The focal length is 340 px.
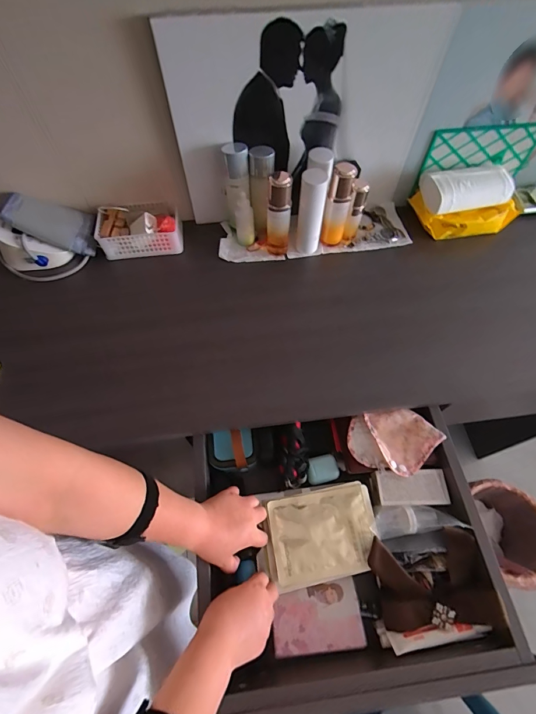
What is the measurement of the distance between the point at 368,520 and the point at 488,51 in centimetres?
76.9

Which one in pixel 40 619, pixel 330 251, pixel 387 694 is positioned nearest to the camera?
pixel 40 619

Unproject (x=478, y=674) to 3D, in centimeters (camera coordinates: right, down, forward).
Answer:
(26.5, 40.1, 43.5)

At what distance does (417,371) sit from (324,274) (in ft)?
0.861

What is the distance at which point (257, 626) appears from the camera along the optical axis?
17.17 inches

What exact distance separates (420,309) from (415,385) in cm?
15.0

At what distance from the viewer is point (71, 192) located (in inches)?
28.00

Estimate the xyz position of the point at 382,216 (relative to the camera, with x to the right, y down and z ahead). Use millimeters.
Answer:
(261, -320, 785)

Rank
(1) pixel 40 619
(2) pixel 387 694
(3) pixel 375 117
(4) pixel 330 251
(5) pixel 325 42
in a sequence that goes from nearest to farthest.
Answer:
1. (1) pixel 40 619
2. (2) pixel 387 694
3. (5) pixel 325 42
4. (3) pixel 375 117
5. (4) pixel 330 251

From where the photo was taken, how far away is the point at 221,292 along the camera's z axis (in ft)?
2.193

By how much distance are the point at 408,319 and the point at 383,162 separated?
1.095 feet

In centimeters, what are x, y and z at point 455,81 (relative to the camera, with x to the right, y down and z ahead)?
(32.0, -47.0, 58.8)

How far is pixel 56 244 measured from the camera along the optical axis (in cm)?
68.5

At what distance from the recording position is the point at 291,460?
0.554m

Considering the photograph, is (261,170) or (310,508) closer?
(310,508)

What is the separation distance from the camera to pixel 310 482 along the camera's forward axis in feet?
1.901

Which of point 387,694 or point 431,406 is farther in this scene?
point 431,406

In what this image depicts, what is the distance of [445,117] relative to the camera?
64.0cm

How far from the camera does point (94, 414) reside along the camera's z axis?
22.50 inches

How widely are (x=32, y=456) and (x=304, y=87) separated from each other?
643 mm

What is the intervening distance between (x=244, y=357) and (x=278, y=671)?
0.455 metres

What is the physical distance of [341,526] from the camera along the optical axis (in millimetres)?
529

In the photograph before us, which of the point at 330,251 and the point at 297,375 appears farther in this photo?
the point at 330,251
